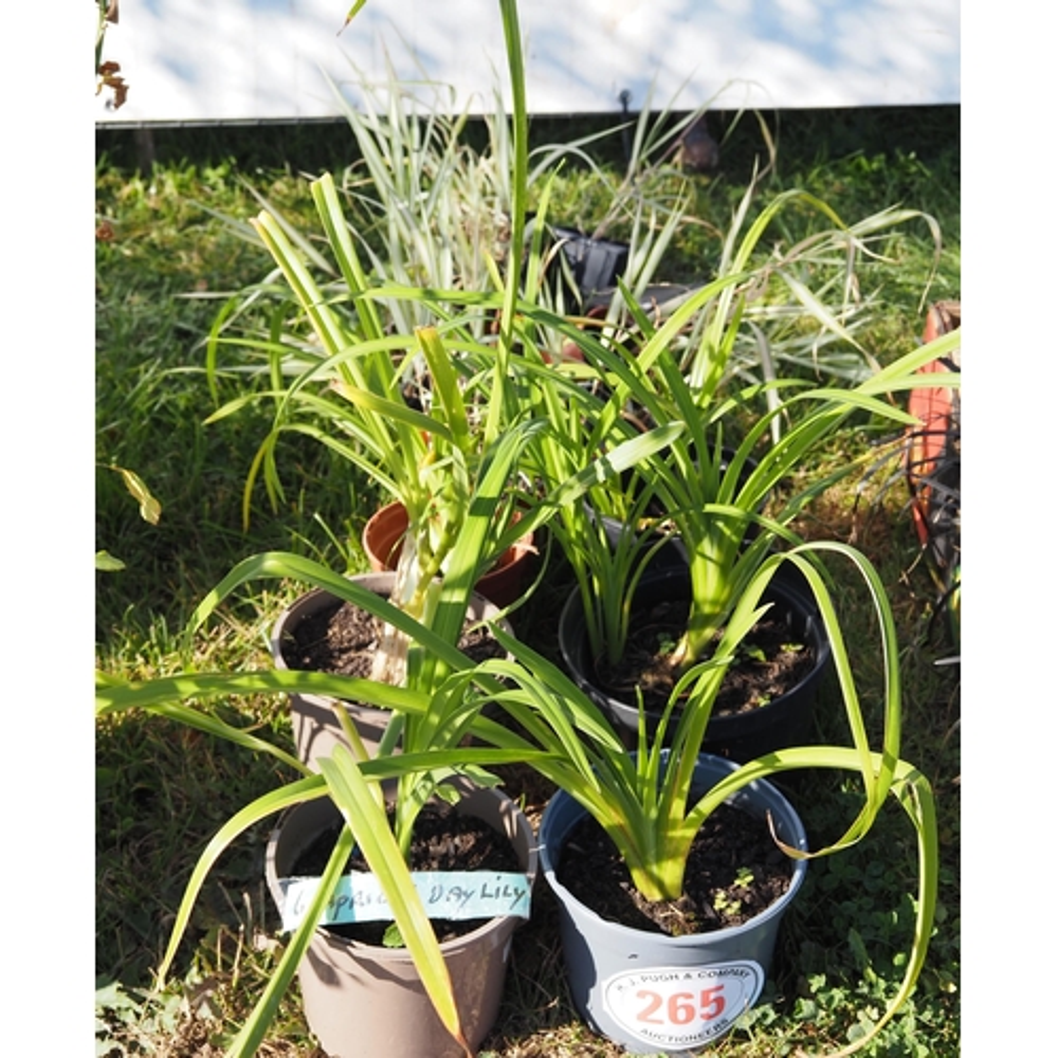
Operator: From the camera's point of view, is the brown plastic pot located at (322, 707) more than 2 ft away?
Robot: yes
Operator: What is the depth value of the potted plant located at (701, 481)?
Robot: 4.5 ft
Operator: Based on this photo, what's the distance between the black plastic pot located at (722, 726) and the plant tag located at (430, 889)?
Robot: 0.9 ft
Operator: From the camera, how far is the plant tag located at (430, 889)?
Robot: 4.0 ft
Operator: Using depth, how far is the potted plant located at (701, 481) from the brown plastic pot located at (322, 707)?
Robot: 1.0 ft
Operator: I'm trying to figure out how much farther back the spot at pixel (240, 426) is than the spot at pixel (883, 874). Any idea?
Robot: 1.3 ft
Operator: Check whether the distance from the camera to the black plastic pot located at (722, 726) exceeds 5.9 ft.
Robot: no
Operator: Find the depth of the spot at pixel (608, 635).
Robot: 4.7 ft
